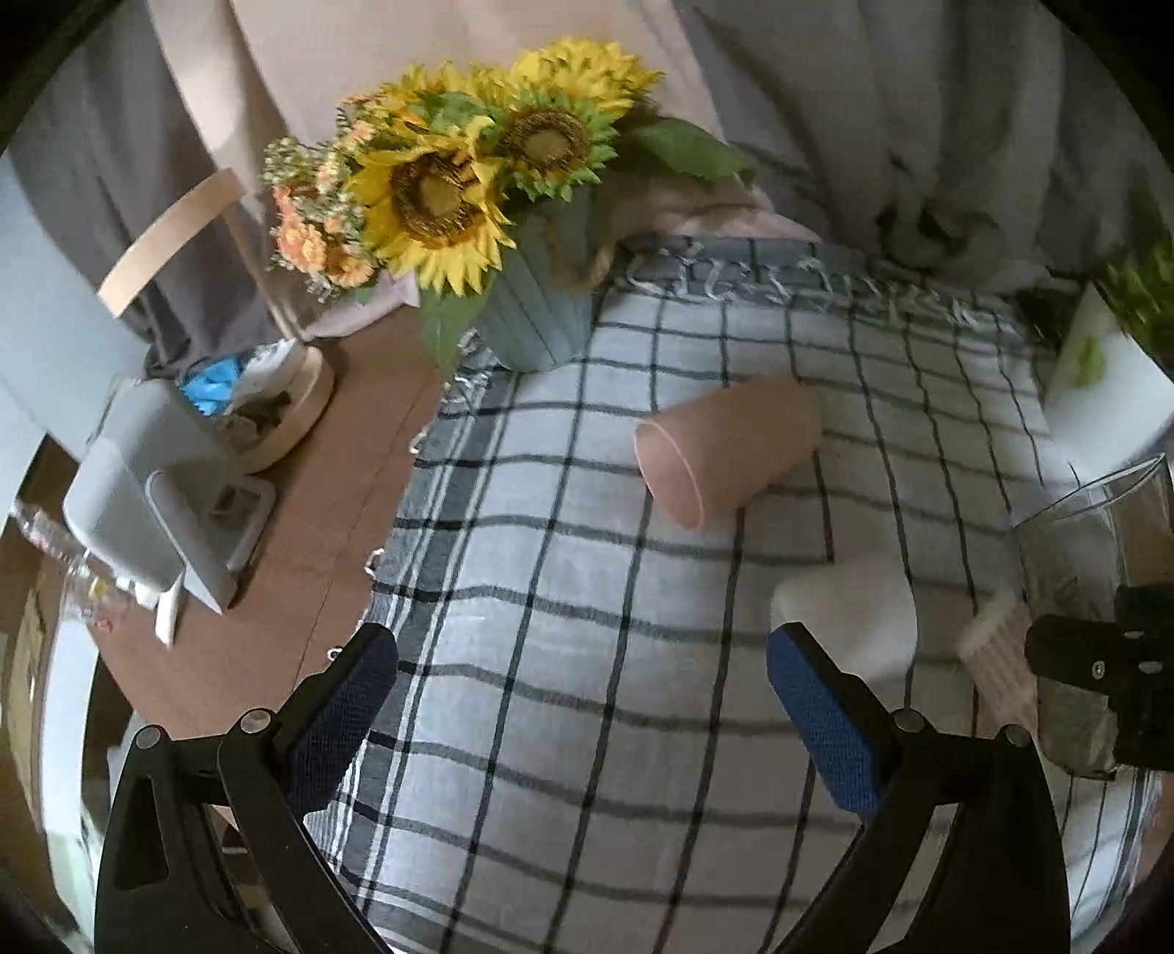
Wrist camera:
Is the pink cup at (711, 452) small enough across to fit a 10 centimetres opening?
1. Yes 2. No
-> 1.
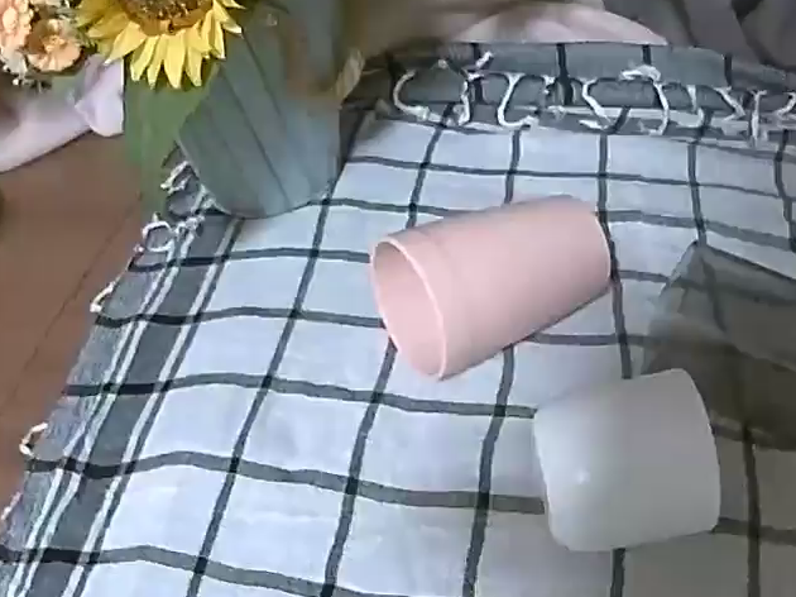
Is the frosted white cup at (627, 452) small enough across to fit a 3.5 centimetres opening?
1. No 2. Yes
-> 1.
